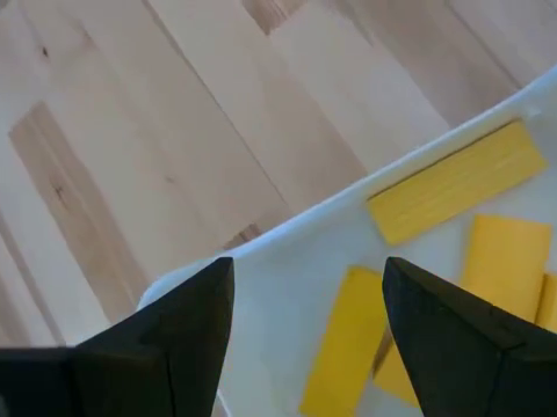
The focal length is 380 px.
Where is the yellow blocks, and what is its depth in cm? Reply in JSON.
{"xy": [456, 178], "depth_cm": 17.2}
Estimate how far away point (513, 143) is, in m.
0.166
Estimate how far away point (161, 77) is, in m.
0.223
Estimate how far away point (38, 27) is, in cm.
25.0
